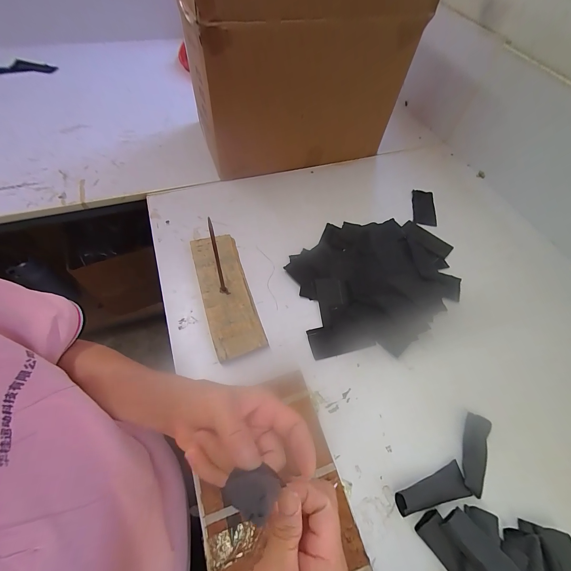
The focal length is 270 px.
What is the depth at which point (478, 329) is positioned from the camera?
0.539 metres

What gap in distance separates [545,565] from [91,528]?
0.503m

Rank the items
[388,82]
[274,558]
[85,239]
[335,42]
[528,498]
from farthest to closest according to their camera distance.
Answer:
[85,239] > [388,82] > [335,42] > [528,498] > [274,558]

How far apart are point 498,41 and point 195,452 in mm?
1072

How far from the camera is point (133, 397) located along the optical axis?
0.862ft

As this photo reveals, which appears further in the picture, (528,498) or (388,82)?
(388,82)

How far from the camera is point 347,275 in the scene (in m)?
0.546

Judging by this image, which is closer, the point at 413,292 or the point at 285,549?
the point at 285,549

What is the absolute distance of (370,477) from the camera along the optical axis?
38.9 cm

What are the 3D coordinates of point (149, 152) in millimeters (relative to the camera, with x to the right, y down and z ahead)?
(-389, -380, 786)

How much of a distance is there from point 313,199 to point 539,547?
687 millimetres

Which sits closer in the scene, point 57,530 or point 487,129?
point 57,530

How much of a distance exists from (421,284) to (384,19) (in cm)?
50.0

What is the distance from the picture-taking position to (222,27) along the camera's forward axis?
446 millimetres

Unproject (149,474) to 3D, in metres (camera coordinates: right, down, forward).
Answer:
(-0.148, 0.206, 0.299)

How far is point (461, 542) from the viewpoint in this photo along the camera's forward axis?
32.8 cm

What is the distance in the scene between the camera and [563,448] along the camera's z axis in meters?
0.441

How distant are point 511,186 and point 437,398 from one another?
63.1 centimetres

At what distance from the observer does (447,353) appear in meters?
0.488

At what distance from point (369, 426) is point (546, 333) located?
39.5 centimetres

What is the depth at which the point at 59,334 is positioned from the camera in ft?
0.921

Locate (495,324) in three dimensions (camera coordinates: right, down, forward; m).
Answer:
(0.427, 0.080, 0.560)

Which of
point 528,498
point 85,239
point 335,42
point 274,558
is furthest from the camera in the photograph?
point 85,239
